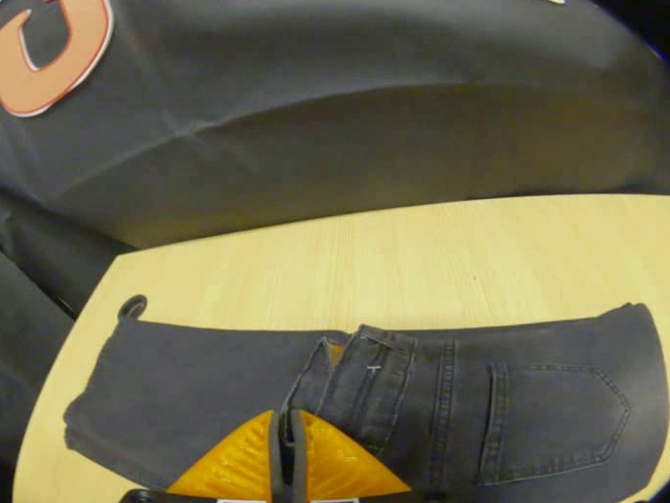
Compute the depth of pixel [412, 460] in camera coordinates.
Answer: 165 millimeters
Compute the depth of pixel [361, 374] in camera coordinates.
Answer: 226 millimeters
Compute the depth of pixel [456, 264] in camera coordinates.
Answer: 325 millimeters
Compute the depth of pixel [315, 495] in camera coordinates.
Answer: 66 millimeters
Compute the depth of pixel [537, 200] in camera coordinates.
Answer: 379 millimeters
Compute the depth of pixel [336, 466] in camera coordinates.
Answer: 84 millimeters
